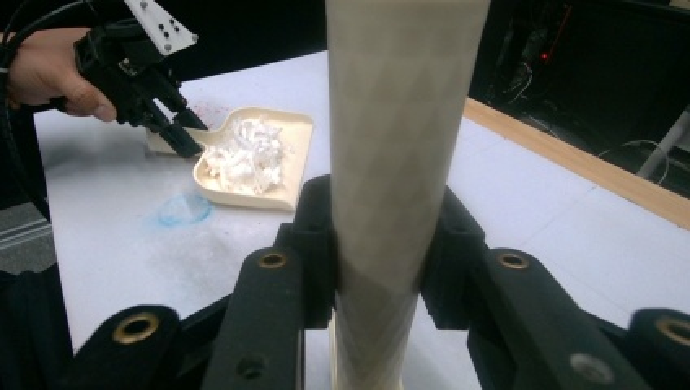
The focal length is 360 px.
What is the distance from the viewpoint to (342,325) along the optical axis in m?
0.10

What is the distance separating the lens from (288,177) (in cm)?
37.6

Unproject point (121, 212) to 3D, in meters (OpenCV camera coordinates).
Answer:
(-0.211, 0.016, 0.332)

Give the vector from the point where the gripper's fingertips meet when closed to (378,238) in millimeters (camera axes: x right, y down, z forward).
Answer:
(-2, 2, -39)

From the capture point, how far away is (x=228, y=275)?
0.28m

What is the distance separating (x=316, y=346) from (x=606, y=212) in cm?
32.4

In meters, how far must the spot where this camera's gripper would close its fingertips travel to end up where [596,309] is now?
0.26

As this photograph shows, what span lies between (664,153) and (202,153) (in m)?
1.61

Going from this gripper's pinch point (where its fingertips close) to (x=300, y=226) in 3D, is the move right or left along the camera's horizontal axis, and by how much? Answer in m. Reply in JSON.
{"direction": "left", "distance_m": 0.019}

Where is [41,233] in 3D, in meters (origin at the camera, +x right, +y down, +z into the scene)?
(-1.104, 0.140, 1.279)

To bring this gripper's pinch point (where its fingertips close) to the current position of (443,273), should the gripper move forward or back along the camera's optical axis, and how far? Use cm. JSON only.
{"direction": "back", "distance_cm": 3.4}

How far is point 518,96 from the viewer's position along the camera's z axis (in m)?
1.80

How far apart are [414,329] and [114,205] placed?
0.30 metres

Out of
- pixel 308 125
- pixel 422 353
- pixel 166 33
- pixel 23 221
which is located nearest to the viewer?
pixel 422 353

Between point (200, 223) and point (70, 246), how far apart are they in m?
0.10

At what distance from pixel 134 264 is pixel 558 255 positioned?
1.197 ft

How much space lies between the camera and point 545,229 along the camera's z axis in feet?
1.11

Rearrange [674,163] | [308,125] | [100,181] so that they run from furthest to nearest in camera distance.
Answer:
[674,163] > [308,125] > [100,181]

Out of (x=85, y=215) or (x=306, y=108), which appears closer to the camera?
(x=85, y=215)

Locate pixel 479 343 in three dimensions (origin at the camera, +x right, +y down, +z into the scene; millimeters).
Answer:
(28, 31, 72)

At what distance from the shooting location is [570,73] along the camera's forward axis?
5.522 feet

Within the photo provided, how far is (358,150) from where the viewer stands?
0.06 m

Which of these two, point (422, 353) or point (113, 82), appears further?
point (113, 82)

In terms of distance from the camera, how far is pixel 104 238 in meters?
0.31

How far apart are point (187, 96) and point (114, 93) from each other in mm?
207

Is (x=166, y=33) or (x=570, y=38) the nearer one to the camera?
(x=166, y=33)

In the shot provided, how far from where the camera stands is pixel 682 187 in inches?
57.71
